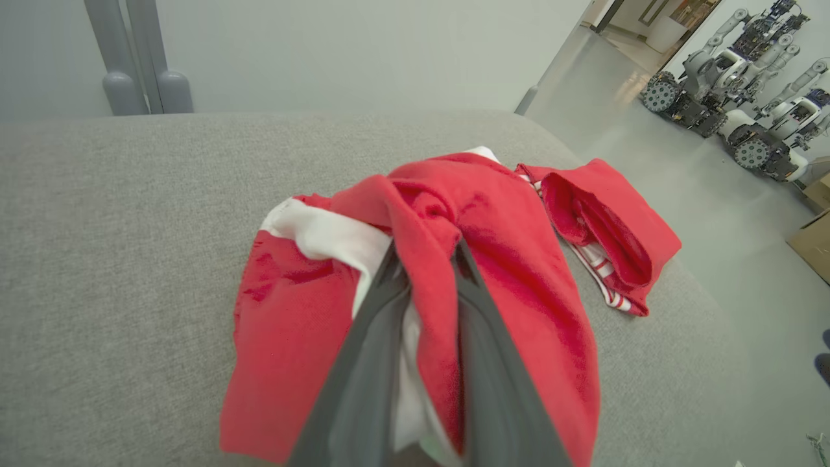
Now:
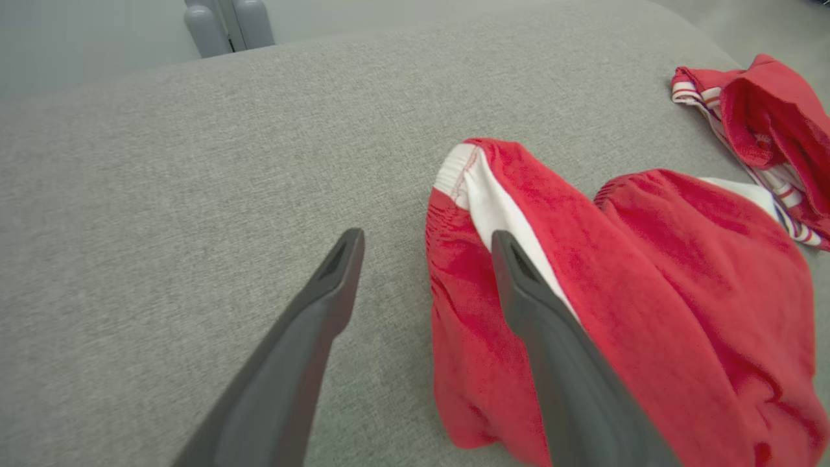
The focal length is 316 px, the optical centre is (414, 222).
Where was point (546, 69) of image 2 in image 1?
[406, 157]
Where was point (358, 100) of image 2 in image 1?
[220, 165]
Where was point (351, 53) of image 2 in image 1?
[231, 127]
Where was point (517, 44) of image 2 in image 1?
[387, 135]
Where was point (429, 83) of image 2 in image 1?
[294, 157]
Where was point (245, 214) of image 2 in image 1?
[65, 252]
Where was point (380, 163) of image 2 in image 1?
[220, 218]
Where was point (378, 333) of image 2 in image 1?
[161, 373]
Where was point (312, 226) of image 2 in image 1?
[128, 268]
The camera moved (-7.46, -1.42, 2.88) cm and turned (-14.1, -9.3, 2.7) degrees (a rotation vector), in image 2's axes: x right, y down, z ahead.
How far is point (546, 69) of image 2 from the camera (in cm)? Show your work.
In image 1: (406, 157)
Lens distortion: small
Corrected for the turn = (406, 157) rotated by (14.1, 9.3, -2.7) degrees = (454, 68)
Shift in x = 454 - 546 = -92 px
Pixels from centre = 454 - 414 = 40 px
Depth = (focal length * move right - pixels from centre * move ahead) / shift = (316 * (-7.46) - 40 * 2.88) / (-92) = (-2357.36 - 115.2) / (-92) = -2472.56 / (-92) = 26.9 cm
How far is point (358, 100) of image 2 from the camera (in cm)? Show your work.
In image 1: (220, 165)
Lens distortion: small
Corrected for the turn = (220, 165) rotated by (14.1, 9.3, -2.7) degrees = (270, 96)
Shift in x = 270 - 358 = -88 px
Pixels from centre = 270 - 414 = -144 px
Depth = (focal length * move right - pixels from centre * move ahead) / shift = (316 * (-7.46) - (-144) * 2.88) / (-88) = (-2357.36 - (-414.72)) / (-88) = -1942.64 / (-88) = 22.1 cm
